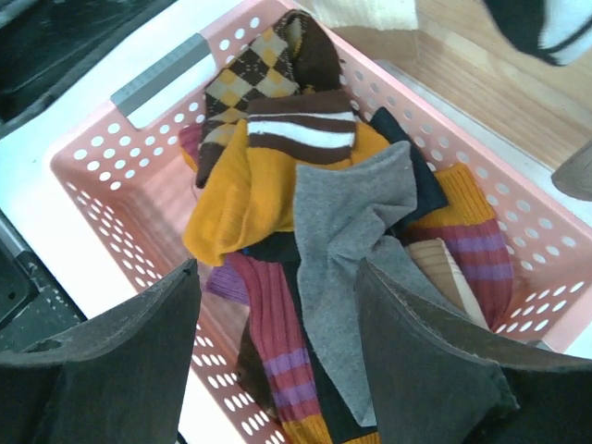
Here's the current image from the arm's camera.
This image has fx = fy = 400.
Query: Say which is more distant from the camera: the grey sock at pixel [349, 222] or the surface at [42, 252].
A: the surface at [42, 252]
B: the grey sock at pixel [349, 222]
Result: A
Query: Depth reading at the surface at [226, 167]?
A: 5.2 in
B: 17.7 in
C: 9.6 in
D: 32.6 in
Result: C
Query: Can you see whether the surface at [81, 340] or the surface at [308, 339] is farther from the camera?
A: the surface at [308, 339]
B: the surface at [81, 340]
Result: A
